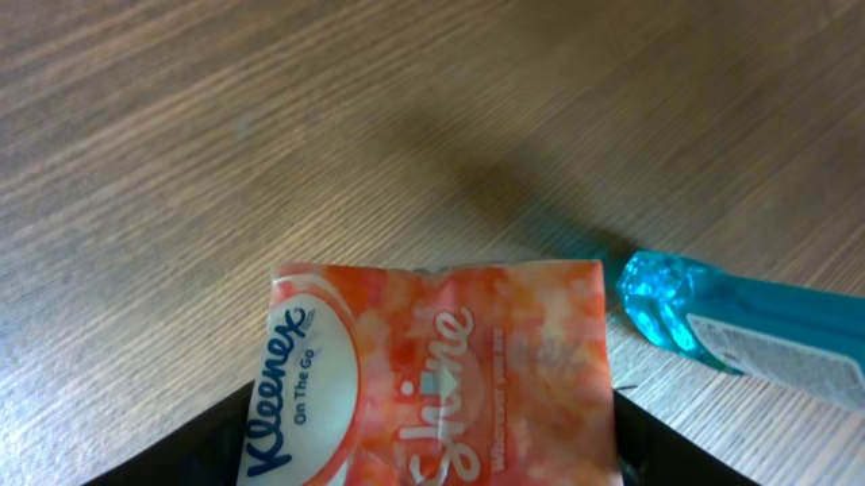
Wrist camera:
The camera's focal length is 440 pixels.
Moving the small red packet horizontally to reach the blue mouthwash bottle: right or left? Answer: right
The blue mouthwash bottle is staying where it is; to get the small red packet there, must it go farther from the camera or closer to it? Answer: farther
